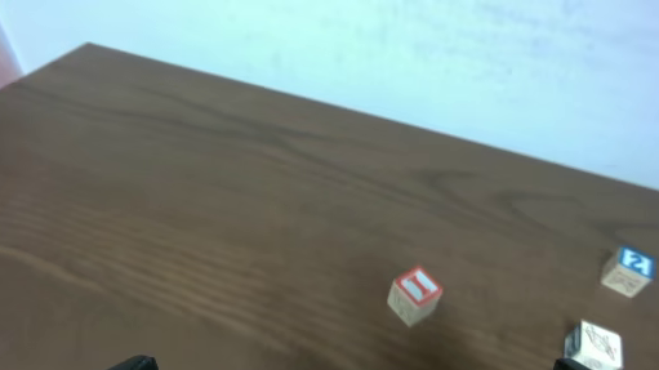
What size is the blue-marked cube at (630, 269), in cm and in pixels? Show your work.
Physical size ≈ 4.2 cm
Opposite edges: (619, 292), (639, 252)
Size in pixels = √((639 - 619)² + (292 - 252)²) = 45 px
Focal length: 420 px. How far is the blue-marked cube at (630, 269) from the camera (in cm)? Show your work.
Distance from the camera = focal length · physical size / size in pixels = 420 · 4.2 / 45 = 39.2 cm
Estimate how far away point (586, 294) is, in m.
0.389
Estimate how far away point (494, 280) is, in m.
0.388
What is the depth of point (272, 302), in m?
0.342
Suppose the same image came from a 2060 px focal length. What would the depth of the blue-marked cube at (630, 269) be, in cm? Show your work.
Distance from the camera = focal length · physical size / size in pixels = 2060 · 4.2 / 45 = 192.3 cm
